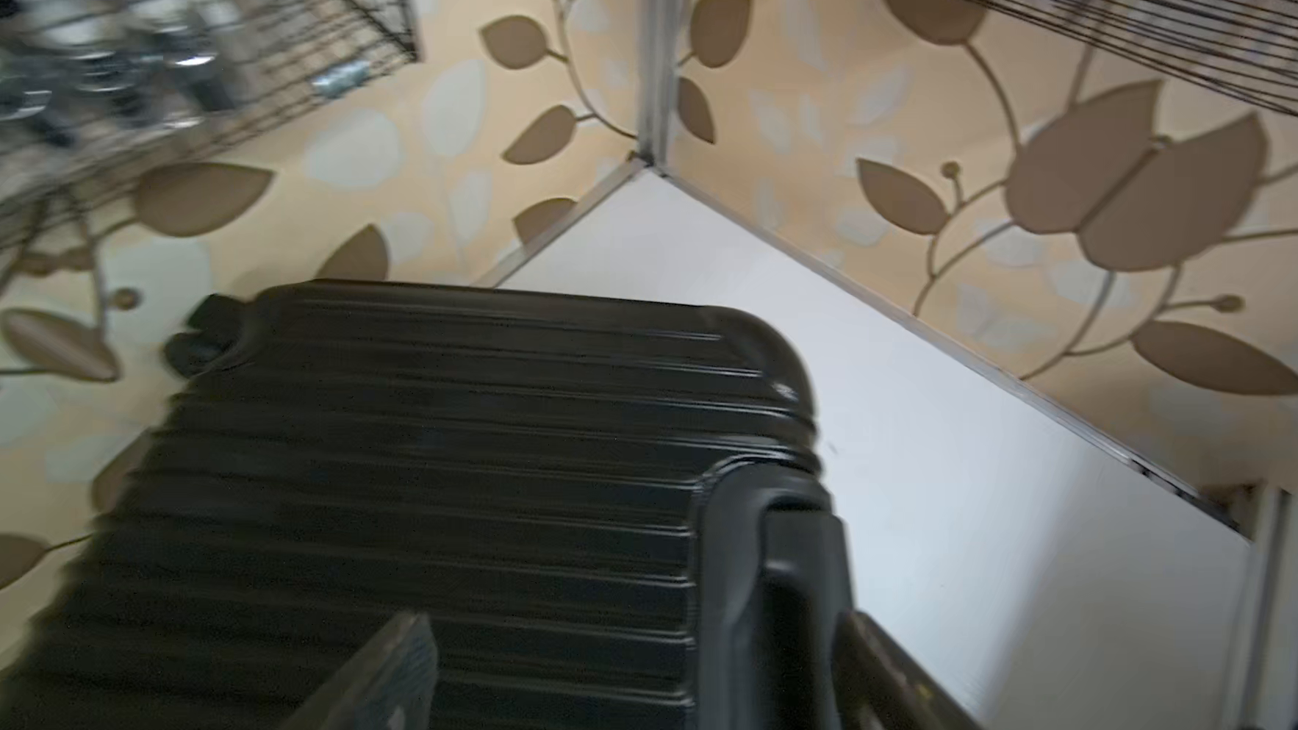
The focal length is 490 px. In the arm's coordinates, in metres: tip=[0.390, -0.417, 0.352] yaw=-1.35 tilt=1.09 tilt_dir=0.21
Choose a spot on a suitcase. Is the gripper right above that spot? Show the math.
Suitcase: pixel (523, 464)
Where the gripper would land: (624, 683)
Offset right in the picture ≈ -0.050 m
Offset up in the picture ≈ 0.085 m
Picture right, in the arm's axes = (cos(yaw), sin(yaw)) = (cos(-1.35), sin(-1.35)) = (0.219, -0.976)
Picture up, in the arm's axes = (-sin(yaw), cos(yaw)) = (0.976, 0.219)
Move = offset right × picture right + offset up × picture up = -0.050 × (0.219, -0.976) + 0.085 × (0.976, 0.219) = (0.072, 0.067) m
Target = tip + move = (0.390, -0.417) + (0.072, 0.067) = (0.462, -0.350) m
Distance to move = √(0.072² + 0.067²) = 0.098 m
Lined up (within 0.02 m)? 0.098 ≥ 0.02, so no
